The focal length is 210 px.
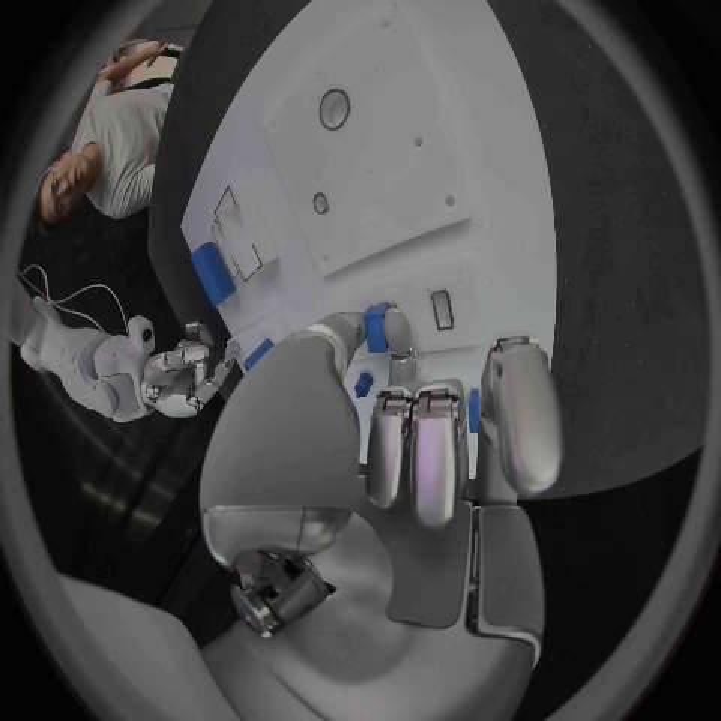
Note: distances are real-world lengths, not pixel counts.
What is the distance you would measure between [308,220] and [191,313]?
40.1cm

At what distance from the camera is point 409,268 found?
0.124 meters

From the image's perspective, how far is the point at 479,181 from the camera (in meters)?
0.083

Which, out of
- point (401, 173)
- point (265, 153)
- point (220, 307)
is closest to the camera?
point (401, 173)

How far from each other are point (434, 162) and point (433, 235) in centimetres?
3.5

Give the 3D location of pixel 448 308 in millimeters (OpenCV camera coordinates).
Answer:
(54, -28, 122)

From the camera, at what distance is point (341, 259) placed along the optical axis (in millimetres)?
135

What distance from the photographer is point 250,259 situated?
157 millimetres

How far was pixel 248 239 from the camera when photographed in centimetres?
15.4

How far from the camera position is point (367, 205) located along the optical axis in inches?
4.31

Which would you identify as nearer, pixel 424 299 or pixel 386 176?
pixel 386 176

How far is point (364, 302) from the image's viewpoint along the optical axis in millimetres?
146

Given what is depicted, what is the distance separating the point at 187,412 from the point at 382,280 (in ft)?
0.976

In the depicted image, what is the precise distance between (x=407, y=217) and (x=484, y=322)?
7.2cm

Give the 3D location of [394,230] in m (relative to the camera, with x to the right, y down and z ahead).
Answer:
(0.018, -0.063, 0.111)

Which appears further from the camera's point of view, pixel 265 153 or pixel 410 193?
pixel 265 153

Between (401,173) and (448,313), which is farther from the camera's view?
(448,313)

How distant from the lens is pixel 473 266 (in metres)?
0.103

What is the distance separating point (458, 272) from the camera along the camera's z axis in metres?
0.108

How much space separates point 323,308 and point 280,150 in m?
0.110

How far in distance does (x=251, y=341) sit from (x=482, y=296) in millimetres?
251

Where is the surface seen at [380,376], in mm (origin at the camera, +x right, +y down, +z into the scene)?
(16, 10, 191)

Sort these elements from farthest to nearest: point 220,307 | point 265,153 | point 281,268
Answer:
point 220,307 > point 281,268 > point 265,153
